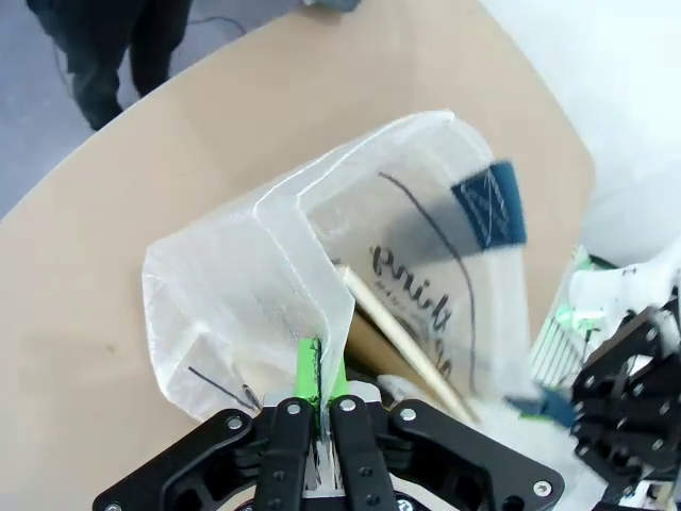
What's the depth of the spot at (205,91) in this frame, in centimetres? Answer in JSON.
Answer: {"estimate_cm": 37.6}
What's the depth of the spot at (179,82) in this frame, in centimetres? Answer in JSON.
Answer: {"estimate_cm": 36.4}
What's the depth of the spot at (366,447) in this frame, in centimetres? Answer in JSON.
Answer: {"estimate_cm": 8.7}
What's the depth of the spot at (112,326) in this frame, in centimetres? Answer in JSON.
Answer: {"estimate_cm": 30.8}
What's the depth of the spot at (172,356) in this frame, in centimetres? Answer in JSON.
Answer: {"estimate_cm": 31.2}
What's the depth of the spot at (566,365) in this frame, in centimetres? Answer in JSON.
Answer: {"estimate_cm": 77.3}
